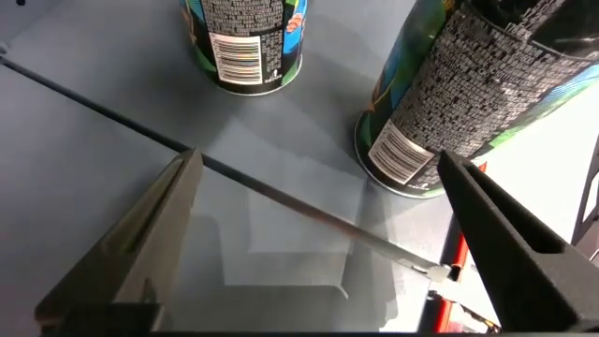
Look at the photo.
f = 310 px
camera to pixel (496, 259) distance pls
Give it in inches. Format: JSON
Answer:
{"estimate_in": 3.6}
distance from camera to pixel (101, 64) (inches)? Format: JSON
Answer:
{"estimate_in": 7.7}
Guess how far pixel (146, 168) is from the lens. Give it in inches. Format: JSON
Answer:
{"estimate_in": 6.7}
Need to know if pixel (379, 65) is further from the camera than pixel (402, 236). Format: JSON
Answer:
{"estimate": true}
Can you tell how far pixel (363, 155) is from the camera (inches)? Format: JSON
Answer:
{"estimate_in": 6.8}
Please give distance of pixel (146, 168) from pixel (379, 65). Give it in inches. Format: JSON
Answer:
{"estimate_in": 6.4}
